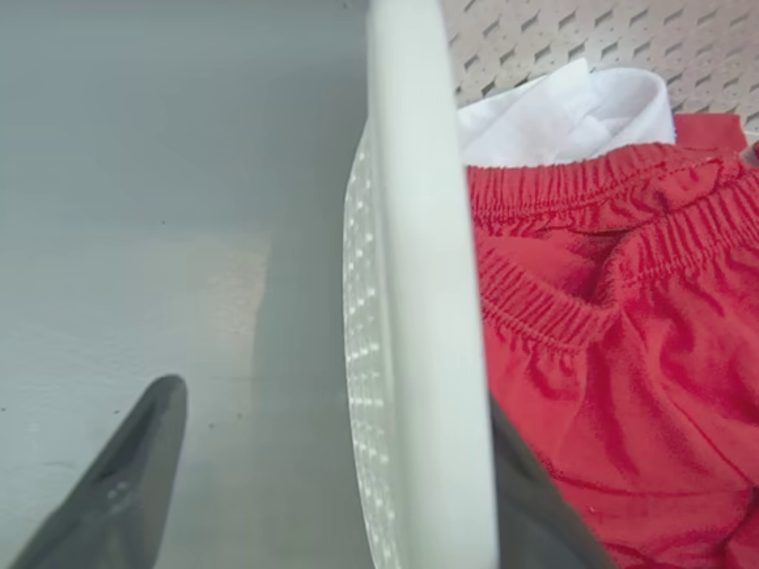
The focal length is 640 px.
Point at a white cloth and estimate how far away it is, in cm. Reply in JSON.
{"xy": [576, 114], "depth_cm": 21.2}
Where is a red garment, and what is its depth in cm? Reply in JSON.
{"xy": [726, 297], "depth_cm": 19.5}
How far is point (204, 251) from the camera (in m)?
0.25
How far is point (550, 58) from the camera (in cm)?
20.1
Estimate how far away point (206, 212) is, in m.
0.25
